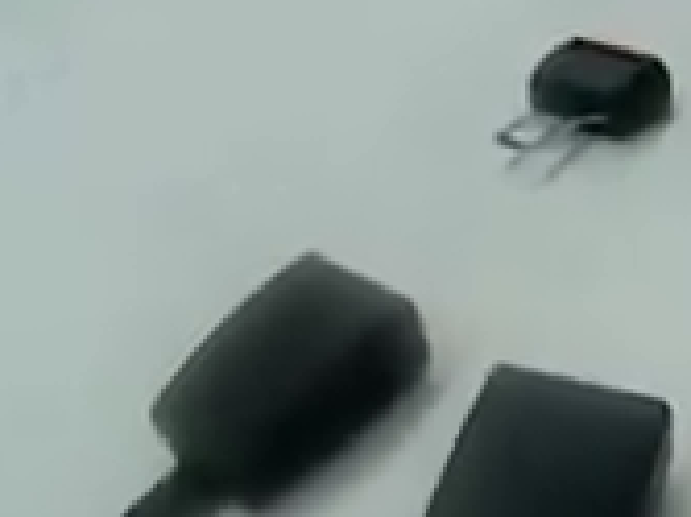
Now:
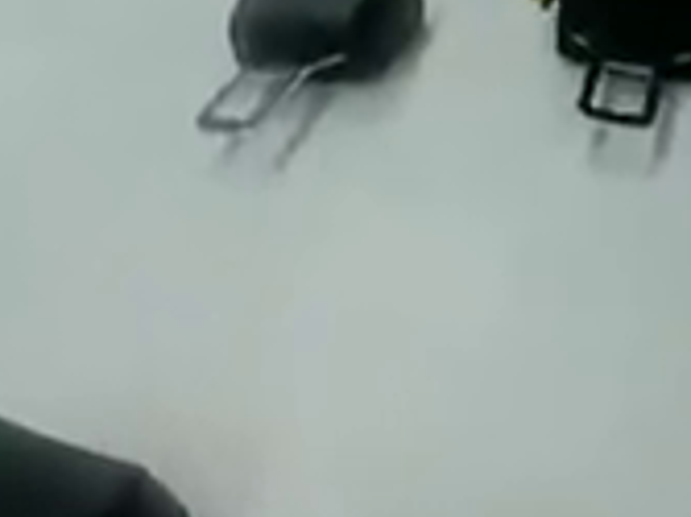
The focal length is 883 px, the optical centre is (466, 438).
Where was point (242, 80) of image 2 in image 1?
[531, 118]
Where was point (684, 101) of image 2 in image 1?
out of view
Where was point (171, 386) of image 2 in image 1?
[437, 290]
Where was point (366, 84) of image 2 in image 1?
[619, 141]
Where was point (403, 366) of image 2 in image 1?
[590, 311]
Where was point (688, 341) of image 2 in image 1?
out of view
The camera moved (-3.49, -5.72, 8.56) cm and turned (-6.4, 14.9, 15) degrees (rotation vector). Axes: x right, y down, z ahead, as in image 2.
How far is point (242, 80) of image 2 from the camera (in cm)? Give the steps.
Match in image 1: (531, 118)
Lens distortion: too large to triangulate
Estimated depth ~ 25.4 cm
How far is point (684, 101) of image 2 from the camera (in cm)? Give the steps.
Match in image 1: out of view, so can't triangulate
Estimated depth ~ 24.4 cm
